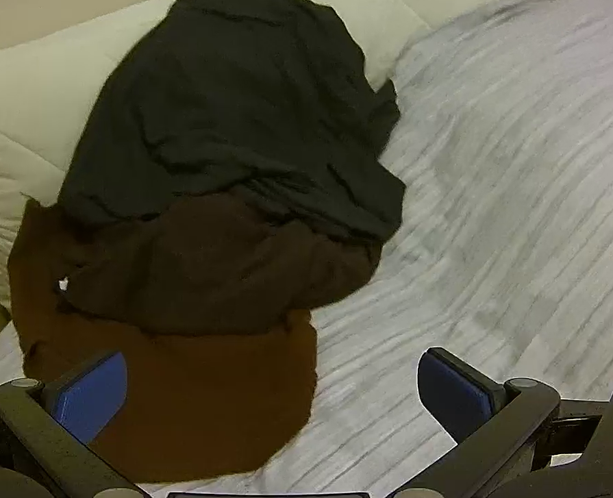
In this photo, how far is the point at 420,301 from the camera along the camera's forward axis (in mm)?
541

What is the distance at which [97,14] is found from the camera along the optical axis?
0.652 metres

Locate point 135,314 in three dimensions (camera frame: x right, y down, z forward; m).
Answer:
(-0.183, 0.071, 0.529)

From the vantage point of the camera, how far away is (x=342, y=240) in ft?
1.937

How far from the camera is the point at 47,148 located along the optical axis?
586mm

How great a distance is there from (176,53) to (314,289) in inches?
14.12

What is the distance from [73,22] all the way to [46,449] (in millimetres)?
736

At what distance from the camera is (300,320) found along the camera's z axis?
0.515 m

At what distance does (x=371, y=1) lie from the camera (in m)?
0.751

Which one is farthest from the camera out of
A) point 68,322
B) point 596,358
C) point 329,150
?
point 329,150

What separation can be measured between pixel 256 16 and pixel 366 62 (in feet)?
0.611

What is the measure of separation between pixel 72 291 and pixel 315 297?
0.274 meters

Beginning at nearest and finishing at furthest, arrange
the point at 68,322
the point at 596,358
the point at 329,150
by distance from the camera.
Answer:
the point at 596,358 < the point at 68,322 < the point at 329,150

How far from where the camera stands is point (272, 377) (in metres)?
0.470

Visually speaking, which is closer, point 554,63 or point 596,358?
point 596,358

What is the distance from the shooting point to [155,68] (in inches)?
24.43

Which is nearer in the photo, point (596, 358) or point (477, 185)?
point (596, 358)

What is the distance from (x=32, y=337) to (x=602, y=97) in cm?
77.1

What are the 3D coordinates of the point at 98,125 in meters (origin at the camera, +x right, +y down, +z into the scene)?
(-0.257, -0.156, 0.592)

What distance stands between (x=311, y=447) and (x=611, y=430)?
1.245ft

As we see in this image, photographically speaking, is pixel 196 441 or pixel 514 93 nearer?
pixel 196 441

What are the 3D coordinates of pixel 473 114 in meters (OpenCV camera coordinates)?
(0.225, -0.176, 0.645)

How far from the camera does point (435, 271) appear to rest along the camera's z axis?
1.862 feet
